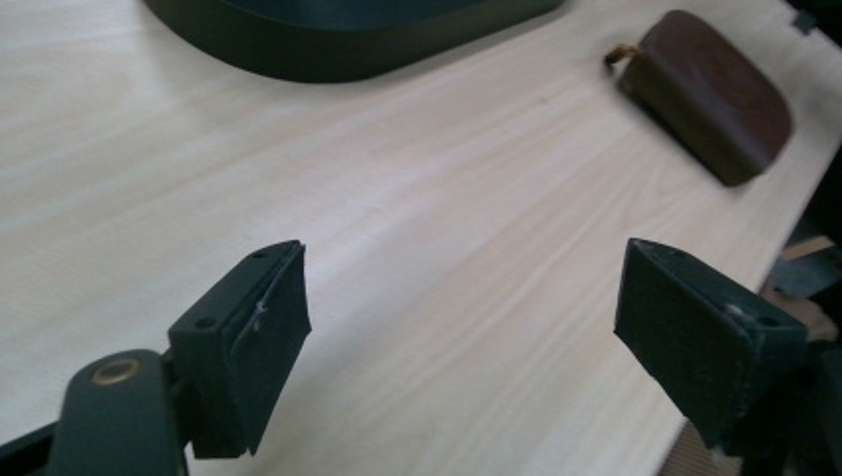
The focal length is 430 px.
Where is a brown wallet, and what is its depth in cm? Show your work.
Pixel: (692, 78)
Endpoints: (646, 37), (773, 157)
Apparent span = √((773 − 646)² + (157 − 37)²) = 175 px
Actual span ≈ 9.9 cm
Depth = focal length × actual span / apparent span = 430 × 9.9 / 175 = 24.3 cm
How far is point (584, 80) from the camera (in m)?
0.262
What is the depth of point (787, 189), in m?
0.279
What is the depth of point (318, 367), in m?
0.142
